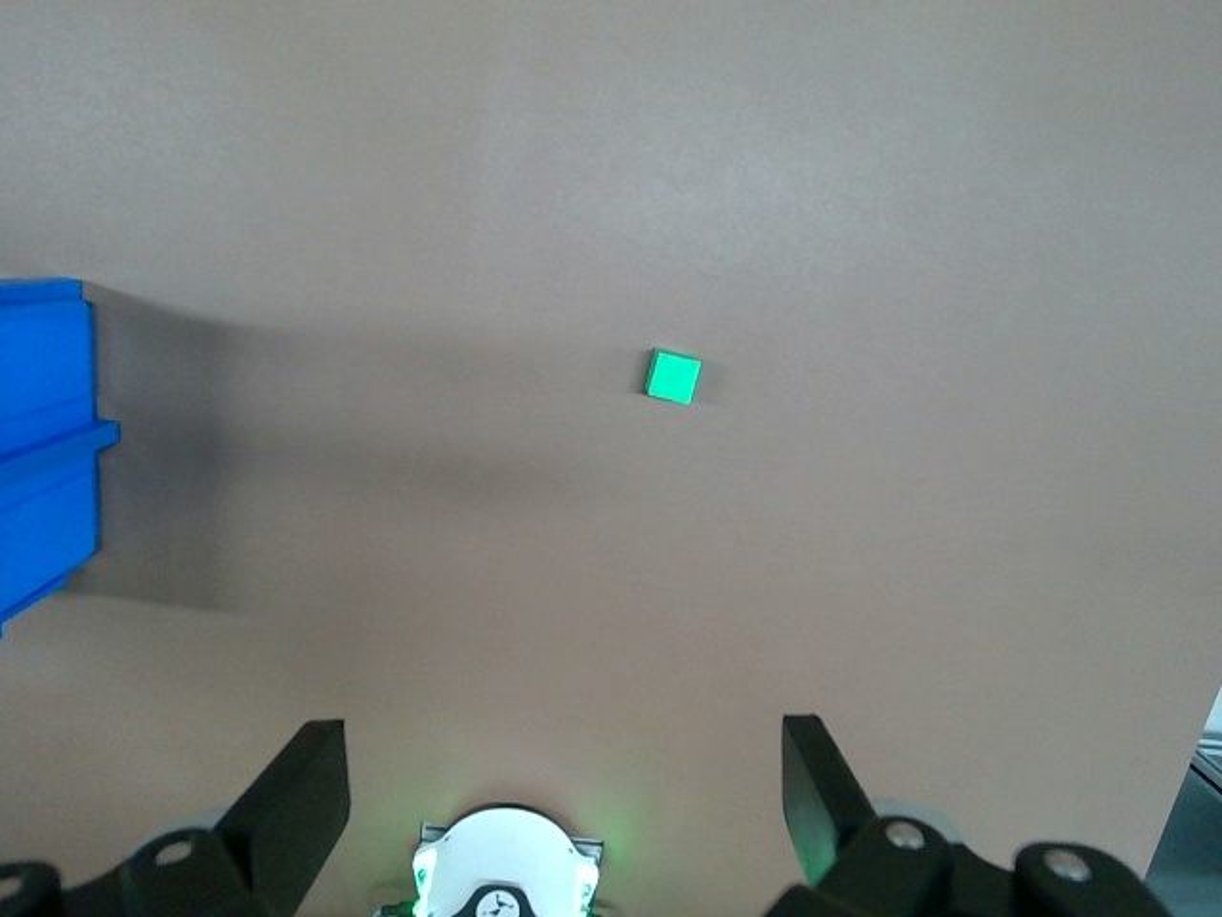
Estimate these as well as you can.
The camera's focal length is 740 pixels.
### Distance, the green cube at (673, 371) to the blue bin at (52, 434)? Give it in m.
roughly 0.491 m

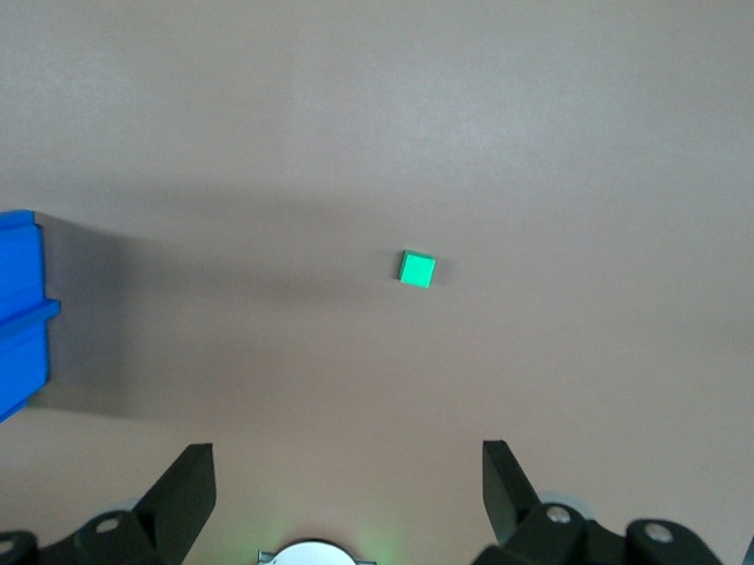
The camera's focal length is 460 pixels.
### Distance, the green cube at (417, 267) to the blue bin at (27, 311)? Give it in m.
roughly 0.489 m

